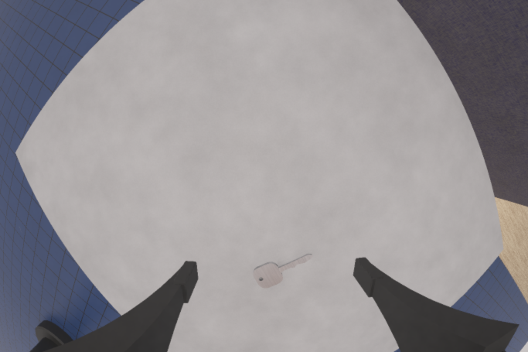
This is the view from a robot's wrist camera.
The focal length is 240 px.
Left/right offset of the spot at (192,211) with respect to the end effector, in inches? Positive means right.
-2.6
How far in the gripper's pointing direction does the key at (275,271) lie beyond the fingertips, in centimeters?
8.2
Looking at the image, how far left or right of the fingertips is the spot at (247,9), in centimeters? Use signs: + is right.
-1.9
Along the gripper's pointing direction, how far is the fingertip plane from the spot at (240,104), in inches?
3.3
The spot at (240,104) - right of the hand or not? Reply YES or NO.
NO
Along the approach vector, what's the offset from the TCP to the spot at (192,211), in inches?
3.4
